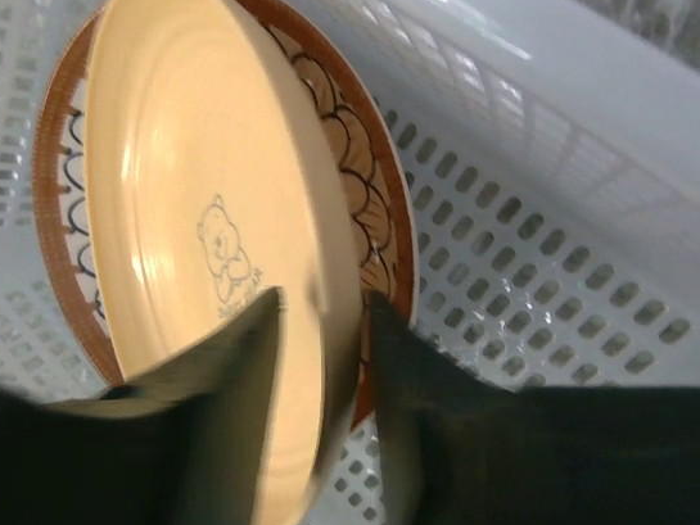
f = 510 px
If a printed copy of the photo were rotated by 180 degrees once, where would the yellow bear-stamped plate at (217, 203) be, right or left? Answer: right
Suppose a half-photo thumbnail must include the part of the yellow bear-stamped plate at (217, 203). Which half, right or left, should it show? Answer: left
